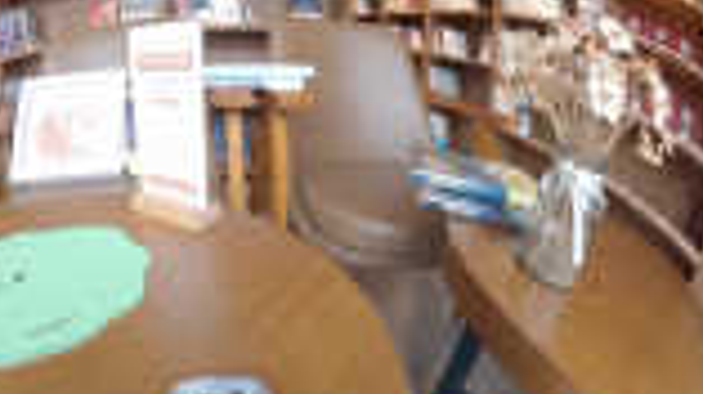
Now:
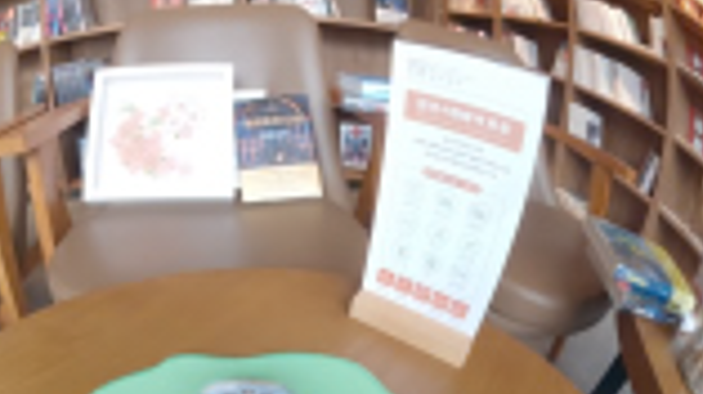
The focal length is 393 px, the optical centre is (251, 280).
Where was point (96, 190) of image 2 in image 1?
[20, 173]
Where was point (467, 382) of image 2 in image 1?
[199, 238]
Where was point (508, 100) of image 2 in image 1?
[183, 40]
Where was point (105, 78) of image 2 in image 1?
[30, 87]
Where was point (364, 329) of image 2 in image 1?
[140, 215]
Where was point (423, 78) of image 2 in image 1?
[145, 45]
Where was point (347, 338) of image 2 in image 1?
[124, 219]
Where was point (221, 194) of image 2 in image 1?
[113, 170]
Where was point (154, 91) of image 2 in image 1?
[66, 95]
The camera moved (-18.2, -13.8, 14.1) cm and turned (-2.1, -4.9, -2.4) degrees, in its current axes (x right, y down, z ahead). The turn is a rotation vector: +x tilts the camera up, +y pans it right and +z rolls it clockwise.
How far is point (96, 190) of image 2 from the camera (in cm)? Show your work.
In image 1: (20, 173)
Lens distortion: too large to triangulate
Estimated depth ≈ 71.5 cm
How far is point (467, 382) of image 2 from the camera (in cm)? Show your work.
In image 1: (199, 238)
Lens distortion: too large to triangulate
Estimated depth ≈ 26.0 cm
